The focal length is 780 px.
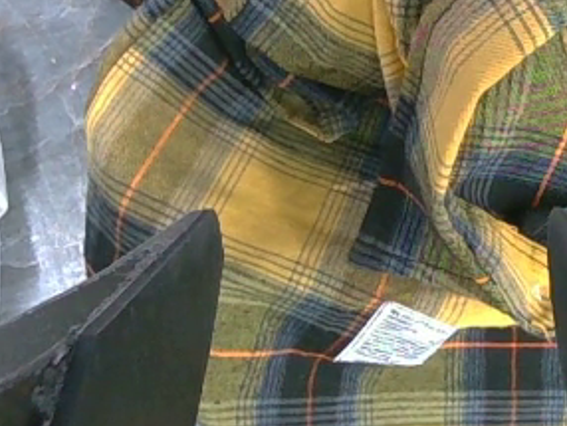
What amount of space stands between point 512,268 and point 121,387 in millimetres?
160

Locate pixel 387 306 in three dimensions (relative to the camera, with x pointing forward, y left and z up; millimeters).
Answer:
(298, -40, -35)

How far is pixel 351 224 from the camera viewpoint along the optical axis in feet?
1.014

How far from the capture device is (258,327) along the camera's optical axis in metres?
0.311

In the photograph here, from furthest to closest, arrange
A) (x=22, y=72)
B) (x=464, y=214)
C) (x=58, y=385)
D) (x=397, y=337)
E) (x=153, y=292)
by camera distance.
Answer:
(x=22, y=72)
(x=397, y=337)
(x=464, y=214)
(x=153, y=292)
(x=58, y=385)

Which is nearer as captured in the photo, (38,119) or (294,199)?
(294,199)

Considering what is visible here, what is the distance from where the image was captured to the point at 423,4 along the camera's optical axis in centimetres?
21.8

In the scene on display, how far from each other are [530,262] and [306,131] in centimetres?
11.9

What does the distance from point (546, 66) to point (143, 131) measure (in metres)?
0.153

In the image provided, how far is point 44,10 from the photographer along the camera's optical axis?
34.5cm

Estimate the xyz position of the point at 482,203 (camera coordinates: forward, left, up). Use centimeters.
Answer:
(25.4, -6.6, 0.3)

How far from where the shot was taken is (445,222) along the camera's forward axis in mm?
210

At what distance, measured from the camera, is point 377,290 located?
297 mm

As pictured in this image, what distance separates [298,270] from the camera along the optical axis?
29.6 centimetres

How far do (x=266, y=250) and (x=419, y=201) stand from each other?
0.243ft

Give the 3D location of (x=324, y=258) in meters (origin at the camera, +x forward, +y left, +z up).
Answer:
(0.300, -0.016, -0.017)

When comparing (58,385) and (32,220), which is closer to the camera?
(58,385)

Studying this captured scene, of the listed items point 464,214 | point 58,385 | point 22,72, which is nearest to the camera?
point 58,385

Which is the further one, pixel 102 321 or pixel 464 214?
pixel 464 214

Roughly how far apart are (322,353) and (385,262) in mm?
81

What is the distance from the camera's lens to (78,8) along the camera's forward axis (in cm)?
34.6

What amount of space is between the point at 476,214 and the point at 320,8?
0.086 metres

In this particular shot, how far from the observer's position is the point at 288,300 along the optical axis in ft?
0.983
